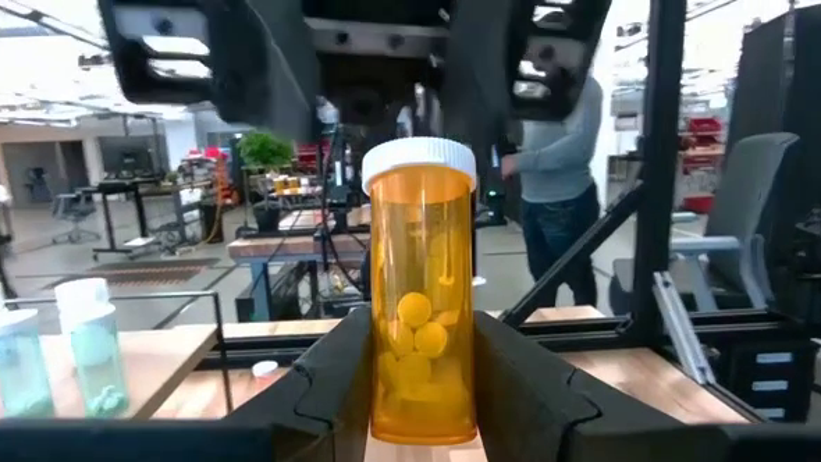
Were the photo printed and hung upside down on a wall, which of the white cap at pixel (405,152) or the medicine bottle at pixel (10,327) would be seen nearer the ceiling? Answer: the medicine bottle
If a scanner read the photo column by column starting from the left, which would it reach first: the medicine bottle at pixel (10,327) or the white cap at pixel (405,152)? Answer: the medicine bottle
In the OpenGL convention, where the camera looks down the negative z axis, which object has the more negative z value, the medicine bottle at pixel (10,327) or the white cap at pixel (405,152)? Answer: the medicine bottle
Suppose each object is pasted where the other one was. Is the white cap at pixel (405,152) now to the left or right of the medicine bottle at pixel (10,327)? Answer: left
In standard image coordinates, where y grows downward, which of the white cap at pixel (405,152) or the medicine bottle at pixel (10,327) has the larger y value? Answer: the medicine bottle
